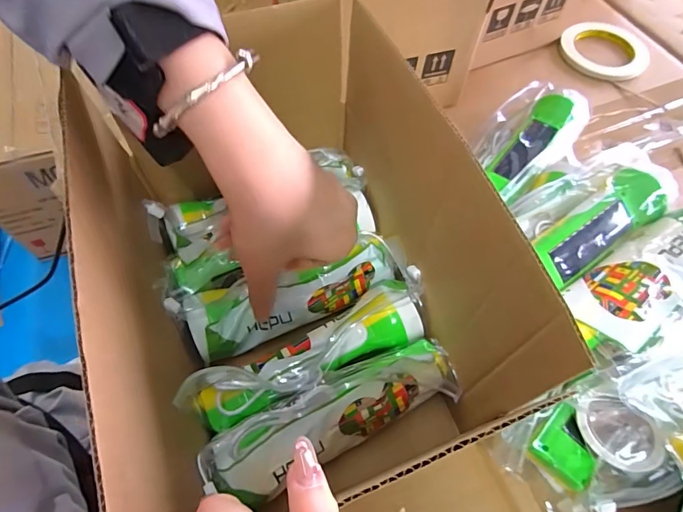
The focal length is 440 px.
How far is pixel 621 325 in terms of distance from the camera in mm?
290

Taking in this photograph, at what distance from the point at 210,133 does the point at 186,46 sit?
36mm

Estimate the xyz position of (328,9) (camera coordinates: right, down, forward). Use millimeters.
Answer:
(-8, -162, 289)

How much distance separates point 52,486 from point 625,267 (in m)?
0.44

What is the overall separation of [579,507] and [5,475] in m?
0.33

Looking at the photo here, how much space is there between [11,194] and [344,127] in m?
1.00

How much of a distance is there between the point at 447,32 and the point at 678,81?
13.78 inches

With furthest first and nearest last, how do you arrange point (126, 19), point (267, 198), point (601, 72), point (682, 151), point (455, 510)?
point (601, 72) → point (682, 151) → point (455, 510) → point (267, 198) → point (126, 19)

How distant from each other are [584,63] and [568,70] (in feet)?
0.08

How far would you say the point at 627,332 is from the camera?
28.7cm

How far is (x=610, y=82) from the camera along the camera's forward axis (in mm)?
565

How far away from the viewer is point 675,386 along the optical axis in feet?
0.85

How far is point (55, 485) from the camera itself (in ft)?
1.01

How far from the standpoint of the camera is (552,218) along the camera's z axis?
0.38 metres

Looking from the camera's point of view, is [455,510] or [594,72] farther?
[594,72]

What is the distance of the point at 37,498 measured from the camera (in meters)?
0.28

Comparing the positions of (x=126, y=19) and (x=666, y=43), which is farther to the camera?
(x=666, y=43)

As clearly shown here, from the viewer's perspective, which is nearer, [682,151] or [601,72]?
[682,151]

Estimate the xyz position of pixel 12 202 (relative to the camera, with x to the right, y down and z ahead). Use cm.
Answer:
(-77.6, -12.8, 104.0)

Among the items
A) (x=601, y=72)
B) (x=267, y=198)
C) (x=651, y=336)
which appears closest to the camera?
(x=267, y=198)

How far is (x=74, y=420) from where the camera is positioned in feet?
1.29

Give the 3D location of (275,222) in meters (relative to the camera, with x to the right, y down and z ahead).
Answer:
(-0.035, -0.018, 0.232)

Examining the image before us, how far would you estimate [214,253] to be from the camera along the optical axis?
0.35 meters
